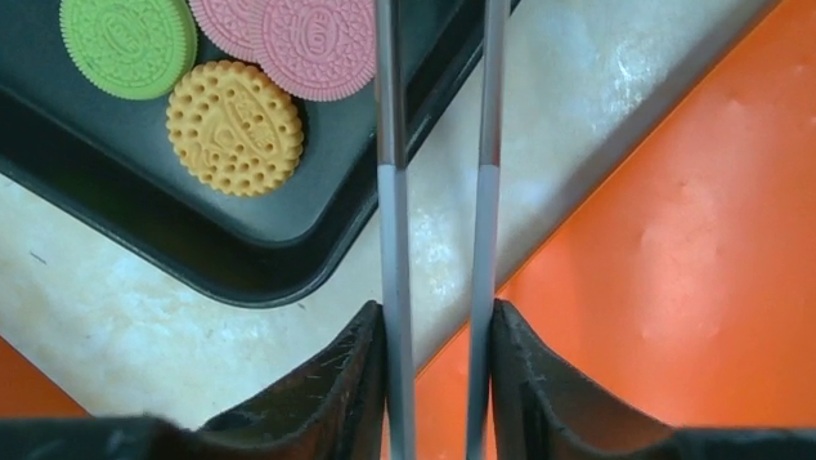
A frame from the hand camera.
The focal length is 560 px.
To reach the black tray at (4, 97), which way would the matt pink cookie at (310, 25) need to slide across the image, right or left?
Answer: left
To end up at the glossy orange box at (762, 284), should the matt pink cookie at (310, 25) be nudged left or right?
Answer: right
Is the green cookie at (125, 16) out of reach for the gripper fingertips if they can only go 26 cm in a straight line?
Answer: no
